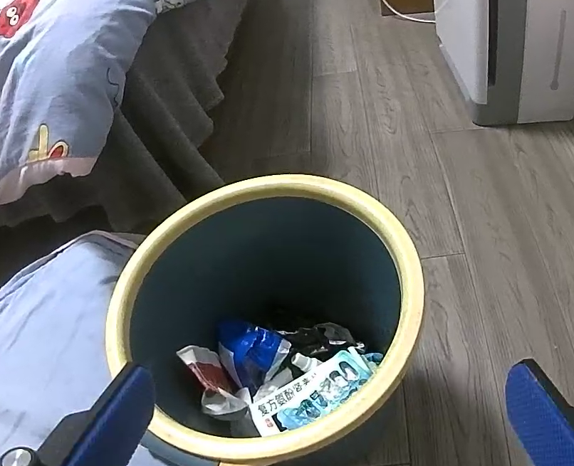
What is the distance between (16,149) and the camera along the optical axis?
1.470ft

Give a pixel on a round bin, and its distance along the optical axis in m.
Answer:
(411, 265), 0.313 m

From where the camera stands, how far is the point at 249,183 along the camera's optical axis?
419mm

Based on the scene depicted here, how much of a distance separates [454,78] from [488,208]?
0.435 meters

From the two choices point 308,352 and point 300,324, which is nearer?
point 308,352

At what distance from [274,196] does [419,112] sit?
594 mm

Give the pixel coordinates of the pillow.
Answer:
[51, 423]

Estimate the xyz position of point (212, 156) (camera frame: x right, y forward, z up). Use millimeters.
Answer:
(-163, 933, 165)

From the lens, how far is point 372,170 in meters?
0.788

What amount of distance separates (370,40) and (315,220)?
946 mm

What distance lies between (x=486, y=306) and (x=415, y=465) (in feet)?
0.793

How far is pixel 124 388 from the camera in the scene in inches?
3.83

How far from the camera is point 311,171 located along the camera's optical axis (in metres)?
0.826

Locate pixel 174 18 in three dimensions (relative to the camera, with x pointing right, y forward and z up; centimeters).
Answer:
(-19.7, 66.5, 36.4)

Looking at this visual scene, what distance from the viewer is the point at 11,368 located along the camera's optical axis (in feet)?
1.253

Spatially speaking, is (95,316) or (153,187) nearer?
(95,316)

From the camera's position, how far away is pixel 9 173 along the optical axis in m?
0.483

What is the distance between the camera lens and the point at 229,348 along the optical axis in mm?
452

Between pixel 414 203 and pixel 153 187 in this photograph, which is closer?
pixel 153 187
